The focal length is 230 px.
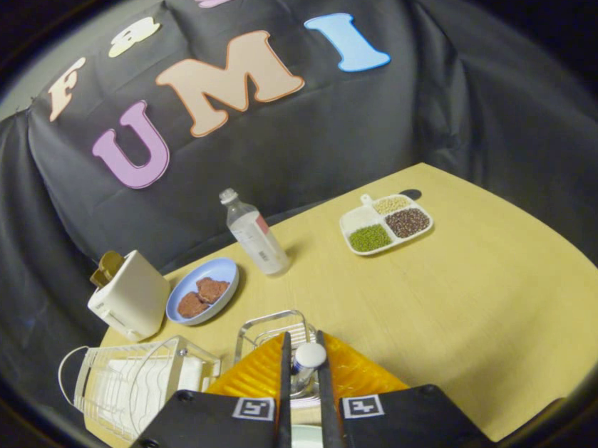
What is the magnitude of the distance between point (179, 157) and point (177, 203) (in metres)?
0.183

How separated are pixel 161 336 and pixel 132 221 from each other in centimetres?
56.5

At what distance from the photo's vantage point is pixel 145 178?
0.672m

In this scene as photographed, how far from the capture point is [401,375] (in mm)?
179

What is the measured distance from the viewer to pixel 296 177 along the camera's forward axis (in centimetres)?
71.2

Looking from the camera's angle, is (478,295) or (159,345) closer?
(478,295)

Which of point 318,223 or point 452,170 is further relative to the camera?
point 452,170

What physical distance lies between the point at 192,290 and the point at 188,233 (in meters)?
0.359

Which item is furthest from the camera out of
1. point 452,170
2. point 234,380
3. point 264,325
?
point 452,170

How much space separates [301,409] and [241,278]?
1.136ft

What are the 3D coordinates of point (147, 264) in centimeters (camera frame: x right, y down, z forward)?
(-41.4, 11.5, 52.9)

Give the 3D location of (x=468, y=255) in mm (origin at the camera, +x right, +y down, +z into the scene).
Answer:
(252, 47, 278)

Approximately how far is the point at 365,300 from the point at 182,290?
17.41 inches

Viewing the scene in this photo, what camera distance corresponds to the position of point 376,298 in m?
0.295

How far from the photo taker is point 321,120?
2.016 ft

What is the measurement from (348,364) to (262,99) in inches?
27.75

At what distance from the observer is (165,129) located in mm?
594

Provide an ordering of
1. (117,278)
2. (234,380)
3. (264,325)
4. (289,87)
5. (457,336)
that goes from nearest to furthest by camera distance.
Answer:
(234,380), (457,336), (264,325), (117,278), (289,87)

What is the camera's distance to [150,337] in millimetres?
408

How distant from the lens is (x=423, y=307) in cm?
24.7

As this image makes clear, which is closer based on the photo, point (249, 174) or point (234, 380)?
point (234, 380)

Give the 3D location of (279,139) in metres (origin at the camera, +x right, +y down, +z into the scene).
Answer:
(-0.057, -0.288, 0.647)

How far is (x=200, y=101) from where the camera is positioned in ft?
1.842
